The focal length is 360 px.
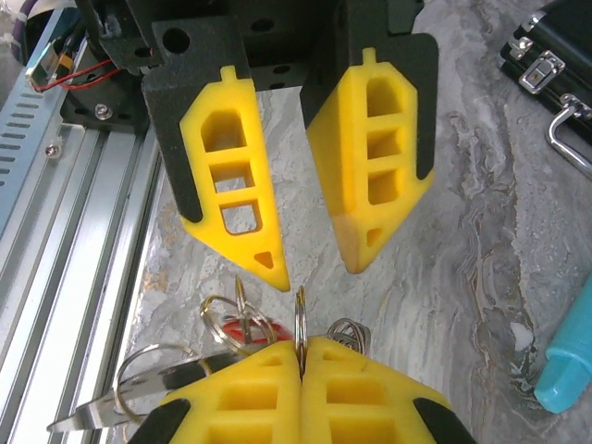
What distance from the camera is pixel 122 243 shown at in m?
0.27

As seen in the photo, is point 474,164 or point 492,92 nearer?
point 474,164

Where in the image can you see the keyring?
(299,319)

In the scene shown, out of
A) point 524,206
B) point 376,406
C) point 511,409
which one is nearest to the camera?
point 376,406

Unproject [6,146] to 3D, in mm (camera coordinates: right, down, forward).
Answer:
(-233, -61, 287)

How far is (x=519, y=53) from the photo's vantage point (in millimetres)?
382

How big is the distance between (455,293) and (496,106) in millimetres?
226

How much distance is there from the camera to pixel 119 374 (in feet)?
0.74

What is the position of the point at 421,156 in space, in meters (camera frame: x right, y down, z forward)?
(0.036, -0.019, 0.105)

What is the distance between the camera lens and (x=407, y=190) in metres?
0.11

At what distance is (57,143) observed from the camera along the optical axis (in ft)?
0.95

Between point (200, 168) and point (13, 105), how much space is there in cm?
31.3

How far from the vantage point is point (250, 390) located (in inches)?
2.84

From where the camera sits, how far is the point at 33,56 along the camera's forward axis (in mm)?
333

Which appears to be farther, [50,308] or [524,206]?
[524,206]

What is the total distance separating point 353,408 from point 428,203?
11.22 inches

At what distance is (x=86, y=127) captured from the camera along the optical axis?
30.4cm

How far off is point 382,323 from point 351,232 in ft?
0.58
